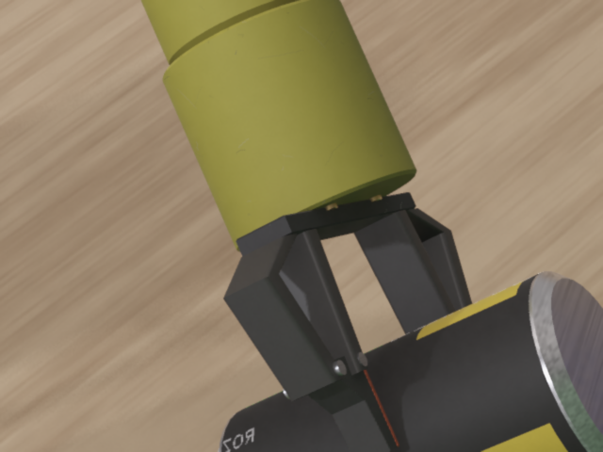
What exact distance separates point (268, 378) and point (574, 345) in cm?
19.0

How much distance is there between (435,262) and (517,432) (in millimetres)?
116

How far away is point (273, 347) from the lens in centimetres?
51.4

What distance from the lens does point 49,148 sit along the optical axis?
0.76m

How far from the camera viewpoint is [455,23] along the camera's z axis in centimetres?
80.1

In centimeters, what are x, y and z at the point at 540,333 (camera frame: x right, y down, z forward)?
(6.8, 3.1, 51.8)

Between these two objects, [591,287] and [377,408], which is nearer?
[377,408]

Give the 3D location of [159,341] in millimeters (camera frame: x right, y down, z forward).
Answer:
(-55, 44, 703)

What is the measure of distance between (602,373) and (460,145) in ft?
0.78

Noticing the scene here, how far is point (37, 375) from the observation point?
693 millimetres

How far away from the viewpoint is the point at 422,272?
0.60m

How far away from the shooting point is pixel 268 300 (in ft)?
1.67

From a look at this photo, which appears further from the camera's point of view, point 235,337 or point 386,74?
point 386,74

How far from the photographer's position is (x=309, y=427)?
553 mm

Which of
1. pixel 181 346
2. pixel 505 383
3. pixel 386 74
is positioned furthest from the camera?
pixel 386 74

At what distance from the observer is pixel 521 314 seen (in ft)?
1.72

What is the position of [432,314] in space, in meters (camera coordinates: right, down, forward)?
(0.043, 0.029, 0.600)

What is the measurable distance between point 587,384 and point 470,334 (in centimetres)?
3.7

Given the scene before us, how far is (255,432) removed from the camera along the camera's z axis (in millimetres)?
567

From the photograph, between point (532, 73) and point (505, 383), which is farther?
point (532, 73)

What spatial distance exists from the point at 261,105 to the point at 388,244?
0.08 meters

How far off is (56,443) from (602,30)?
0.30 metres

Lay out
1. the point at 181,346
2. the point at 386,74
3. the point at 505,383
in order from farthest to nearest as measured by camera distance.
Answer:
the point at 386,74 → the point at 181,346 → the point at 505,383
